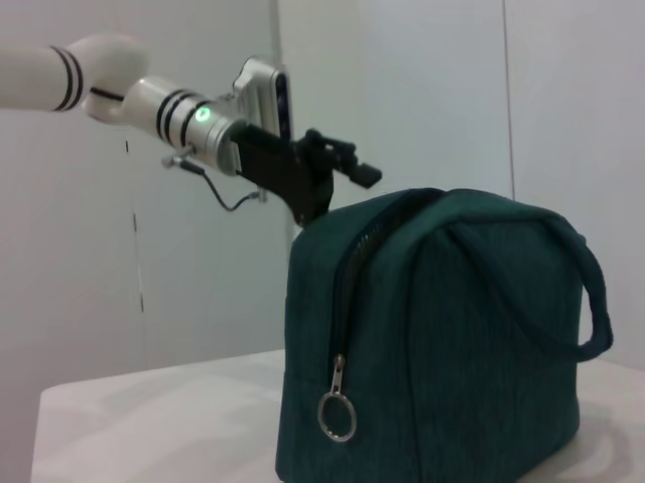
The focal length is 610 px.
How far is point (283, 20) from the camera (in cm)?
126.7
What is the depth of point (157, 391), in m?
0.68
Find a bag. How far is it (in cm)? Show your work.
Pixel: (433, 333)
Endpoints: (284, 335), (612, 335)
Apparent size = 612 - 284 = 328 px
Actual size ≈ 21.4 cm
Depth = focal length · actual size / apparent size = 610 · 21.4 / 328 = 39.8 cm
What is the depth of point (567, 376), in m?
0.44
